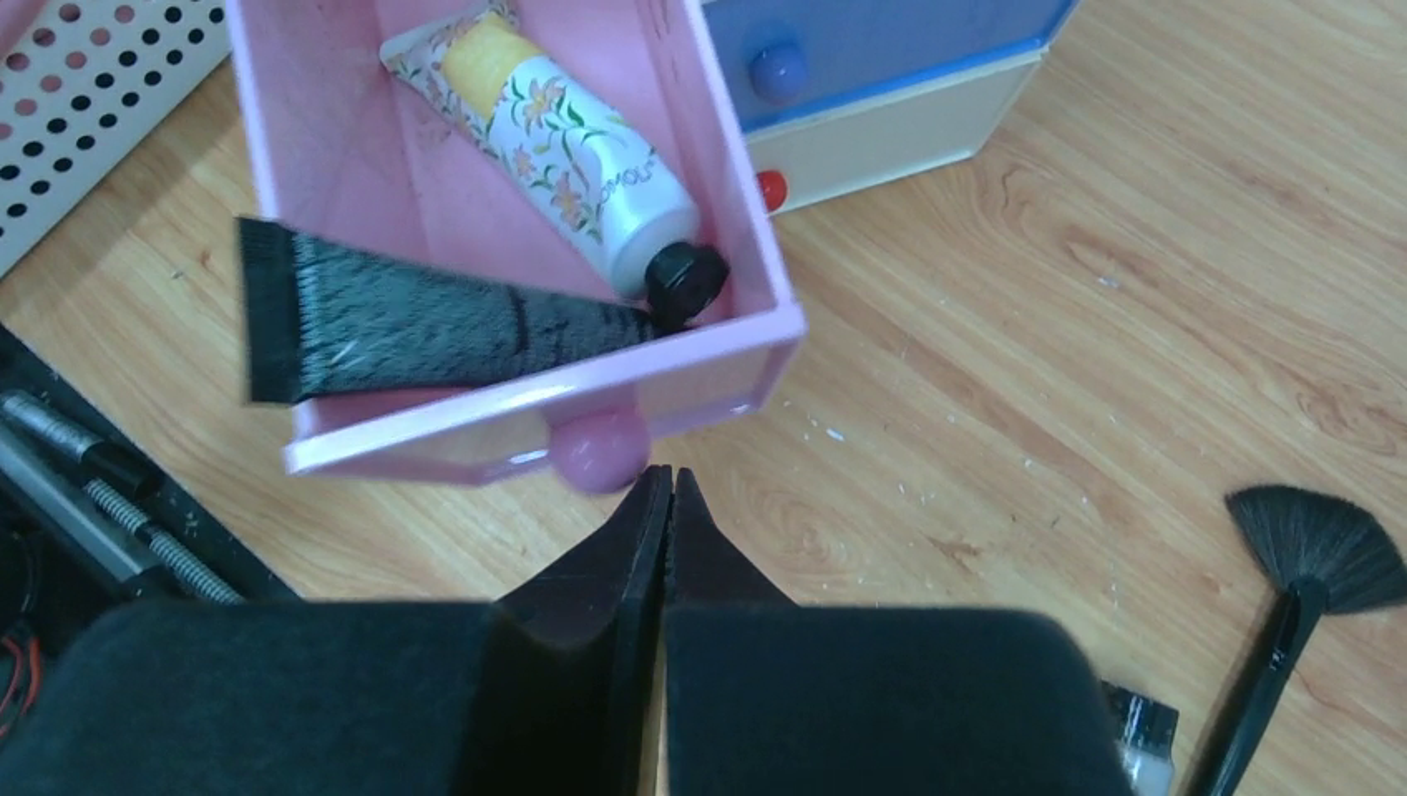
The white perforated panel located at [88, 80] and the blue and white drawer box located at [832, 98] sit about 33.8 centimeters from each other.
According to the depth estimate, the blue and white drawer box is 27.1 centimeters from the camera.
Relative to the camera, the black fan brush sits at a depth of 30.1 centimeters.
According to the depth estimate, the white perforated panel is 32.5 centimeters from the camera.
